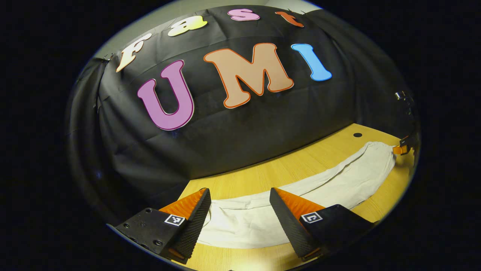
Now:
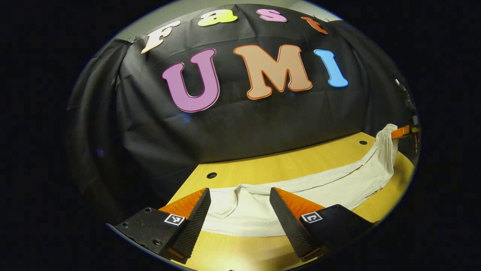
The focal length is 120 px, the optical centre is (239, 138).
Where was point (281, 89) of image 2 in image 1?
[260, 93]
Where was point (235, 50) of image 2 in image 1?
[205, 57]
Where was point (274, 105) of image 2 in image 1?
[255, 111]
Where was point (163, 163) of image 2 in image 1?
[155, 182]
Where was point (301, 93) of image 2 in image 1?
[283, 93]
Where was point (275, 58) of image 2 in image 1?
[249, 60]
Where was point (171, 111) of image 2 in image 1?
[151, 130]
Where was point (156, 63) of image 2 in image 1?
[131, 82]
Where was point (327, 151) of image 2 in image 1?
[320, 150]
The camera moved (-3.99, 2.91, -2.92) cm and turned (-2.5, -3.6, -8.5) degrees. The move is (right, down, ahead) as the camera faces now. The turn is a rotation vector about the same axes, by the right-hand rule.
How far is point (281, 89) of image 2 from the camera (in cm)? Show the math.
In image 1: (260, 93)
Lens distortion: too large to triangulate
Depth by eye: about 46.8 cm
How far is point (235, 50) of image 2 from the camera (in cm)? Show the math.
In image 1: (205, 57)
Lens distortion: too large to triangulate
Depth by eye: about 38.9 cm
